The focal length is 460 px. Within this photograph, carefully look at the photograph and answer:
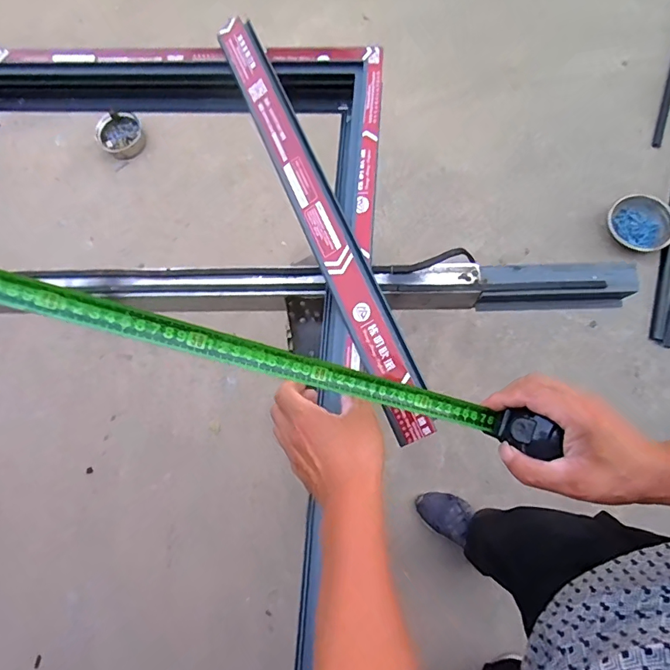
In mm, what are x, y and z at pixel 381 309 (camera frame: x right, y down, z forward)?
(56, -30, 554)

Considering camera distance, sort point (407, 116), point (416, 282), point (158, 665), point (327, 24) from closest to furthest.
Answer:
point (416, 282), point (158, 665), point (407, 116), point (327, 24)

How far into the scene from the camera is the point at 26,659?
1198 millimetres

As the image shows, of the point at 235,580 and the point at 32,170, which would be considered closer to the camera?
the point at 235,580

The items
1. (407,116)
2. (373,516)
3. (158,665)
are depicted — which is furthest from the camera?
(407,116)

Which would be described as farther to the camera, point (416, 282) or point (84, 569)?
point (84, 569)

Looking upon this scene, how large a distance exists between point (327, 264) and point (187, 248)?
1123 millimetres

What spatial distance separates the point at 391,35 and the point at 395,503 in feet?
5.14

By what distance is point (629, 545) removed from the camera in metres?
0.50

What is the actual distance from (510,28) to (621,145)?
0.53m

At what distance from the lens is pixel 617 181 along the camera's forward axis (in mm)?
1535

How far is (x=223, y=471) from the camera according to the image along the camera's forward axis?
1.32 m

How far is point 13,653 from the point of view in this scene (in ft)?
3.94

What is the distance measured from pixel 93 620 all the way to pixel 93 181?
133.9 cm

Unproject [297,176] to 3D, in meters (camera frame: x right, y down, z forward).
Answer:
(-0.050, -0.210, 0.610)

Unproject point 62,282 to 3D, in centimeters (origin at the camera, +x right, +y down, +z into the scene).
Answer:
(-40.8, -7.9, 69.0)

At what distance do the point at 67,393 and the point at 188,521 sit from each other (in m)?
0.53

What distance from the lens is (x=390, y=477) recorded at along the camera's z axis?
1313 millimetres

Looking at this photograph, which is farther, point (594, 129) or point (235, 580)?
point (594, 129)

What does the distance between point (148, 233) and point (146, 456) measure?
728mm

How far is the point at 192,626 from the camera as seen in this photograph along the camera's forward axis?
121.0 cm

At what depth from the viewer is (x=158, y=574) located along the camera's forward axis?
1249 mm

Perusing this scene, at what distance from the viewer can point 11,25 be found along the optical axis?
180.5cm
